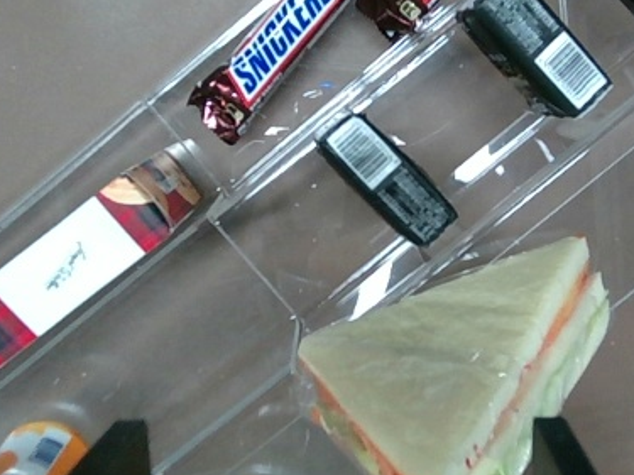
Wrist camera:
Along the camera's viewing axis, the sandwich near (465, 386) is 9.3 inches out.
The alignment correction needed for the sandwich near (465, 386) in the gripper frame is 1.5 inches to the right and 1.0 inches down.
